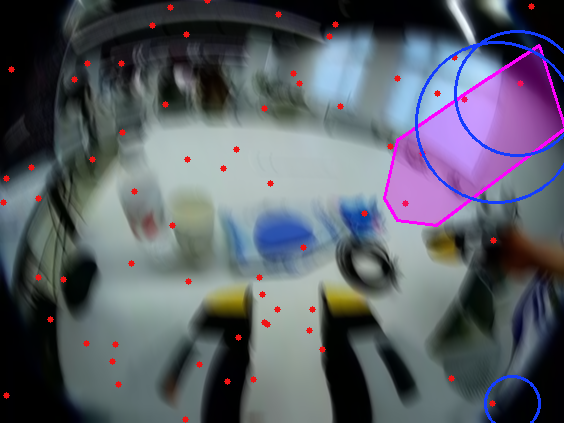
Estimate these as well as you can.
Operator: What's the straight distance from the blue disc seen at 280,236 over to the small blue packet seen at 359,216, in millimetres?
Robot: 187 mm
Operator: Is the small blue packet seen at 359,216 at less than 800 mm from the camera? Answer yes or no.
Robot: Yes
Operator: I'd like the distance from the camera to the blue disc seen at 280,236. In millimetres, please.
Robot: 308 mm
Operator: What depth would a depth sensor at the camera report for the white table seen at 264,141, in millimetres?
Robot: 707 mm
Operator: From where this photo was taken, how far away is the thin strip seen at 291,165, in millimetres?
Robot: 573 mm
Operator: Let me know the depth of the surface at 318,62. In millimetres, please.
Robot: 3337 mm
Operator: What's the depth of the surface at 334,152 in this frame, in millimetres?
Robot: 790 mm
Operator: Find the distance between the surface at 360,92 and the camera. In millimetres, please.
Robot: 2631 mm
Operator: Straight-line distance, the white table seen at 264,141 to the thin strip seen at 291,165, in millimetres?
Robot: 217 mm
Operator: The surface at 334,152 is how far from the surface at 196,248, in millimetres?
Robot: 724 mm
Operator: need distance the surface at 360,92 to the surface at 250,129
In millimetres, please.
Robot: 2878 mm
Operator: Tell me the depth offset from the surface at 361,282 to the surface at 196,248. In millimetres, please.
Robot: -46 mm
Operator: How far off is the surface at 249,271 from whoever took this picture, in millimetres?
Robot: 254 mm
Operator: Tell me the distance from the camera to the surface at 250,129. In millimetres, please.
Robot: 819 mm
